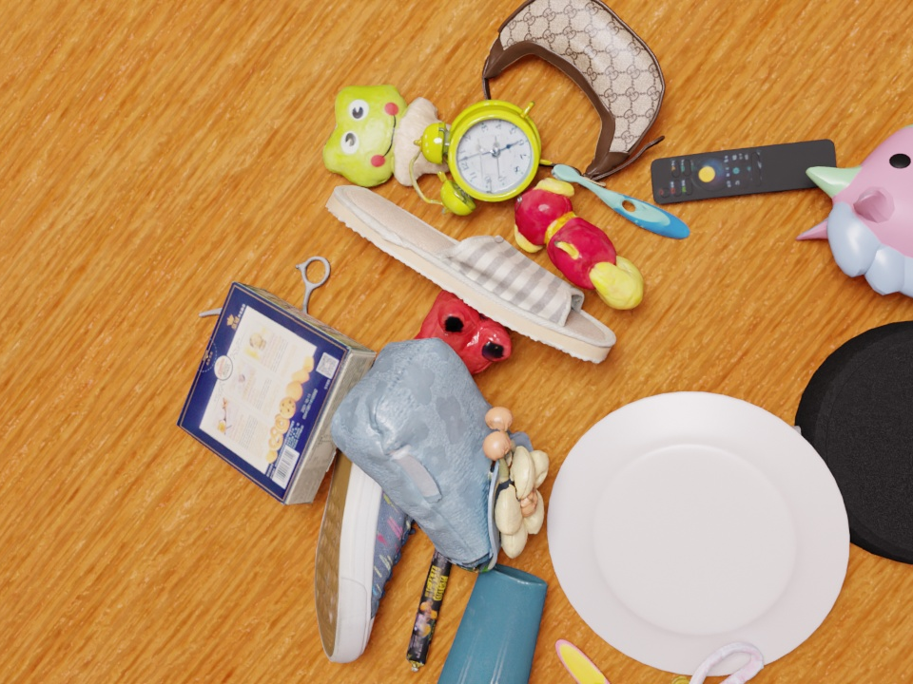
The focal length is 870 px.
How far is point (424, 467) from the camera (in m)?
0.627
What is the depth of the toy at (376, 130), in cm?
77.3
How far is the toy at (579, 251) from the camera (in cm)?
72.4
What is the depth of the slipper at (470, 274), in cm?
72.8
